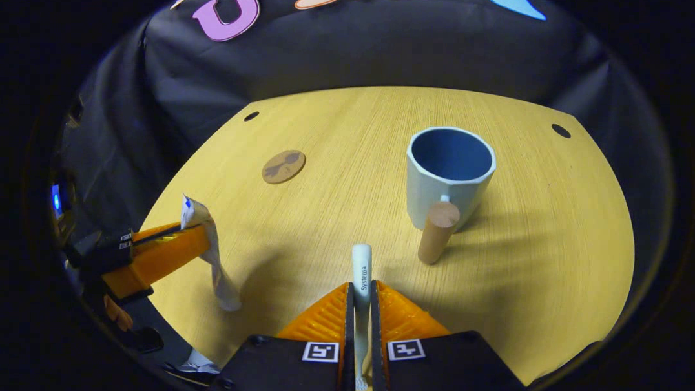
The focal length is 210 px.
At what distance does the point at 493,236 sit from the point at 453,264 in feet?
0.207

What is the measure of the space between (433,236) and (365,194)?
0.148m

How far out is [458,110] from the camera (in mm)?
361

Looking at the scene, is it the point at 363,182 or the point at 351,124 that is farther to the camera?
the point at 351,124

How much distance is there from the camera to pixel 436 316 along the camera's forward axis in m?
0.156

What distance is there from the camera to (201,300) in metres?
0.212

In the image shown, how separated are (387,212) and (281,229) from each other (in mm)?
141

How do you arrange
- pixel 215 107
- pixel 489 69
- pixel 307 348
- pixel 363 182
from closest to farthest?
pixel 307 348, pixel 363 182, pixel 489 69, pixel 215 107

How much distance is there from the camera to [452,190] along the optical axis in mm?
144

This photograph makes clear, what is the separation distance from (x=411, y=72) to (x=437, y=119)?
210 millimetres

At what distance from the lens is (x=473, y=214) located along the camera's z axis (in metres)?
0.216

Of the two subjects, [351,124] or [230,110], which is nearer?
[351,124]

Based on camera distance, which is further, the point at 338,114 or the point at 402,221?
the point at 338,114

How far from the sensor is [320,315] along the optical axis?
9.6 cm

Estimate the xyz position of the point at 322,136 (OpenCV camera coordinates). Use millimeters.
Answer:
(-50, -132, 389)

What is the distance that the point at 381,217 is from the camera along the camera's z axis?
0.246 metres

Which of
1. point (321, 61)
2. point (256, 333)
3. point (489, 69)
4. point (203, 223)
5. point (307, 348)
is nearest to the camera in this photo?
point (307, 348)

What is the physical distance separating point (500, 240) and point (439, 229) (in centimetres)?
13.5

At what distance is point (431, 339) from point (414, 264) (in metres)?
0.145

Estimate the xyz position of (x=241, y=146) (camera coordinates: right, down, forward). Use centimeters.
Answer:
(-26.1, -13.6, 44.8)

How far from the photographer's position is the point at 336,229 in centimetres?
24.9

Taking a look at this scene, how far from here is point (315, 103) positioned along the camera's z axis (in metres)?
0.504

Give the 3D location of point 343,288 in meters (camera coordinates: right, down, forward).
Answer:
(-0.004, 0.072, 0.129)
